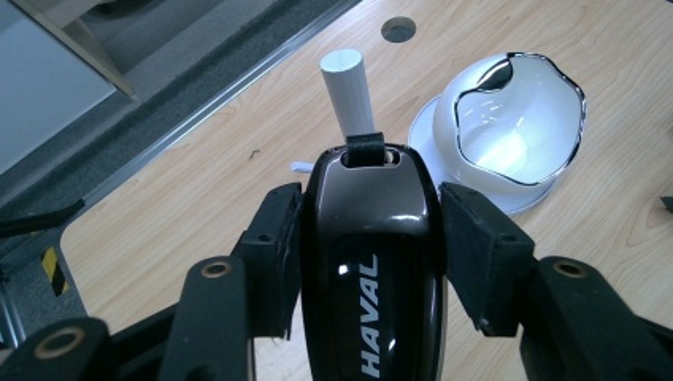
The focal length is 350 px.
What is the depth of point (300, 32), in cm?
134.1
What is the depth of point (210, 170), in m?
0.458
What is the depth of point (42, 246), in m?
1.186
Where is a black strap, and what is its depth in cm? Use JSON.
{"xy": [365, 146], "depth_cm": 10.6}
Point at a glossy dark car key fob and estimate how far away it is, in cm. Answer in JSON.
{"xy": [372, 237], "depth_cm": 9.1}
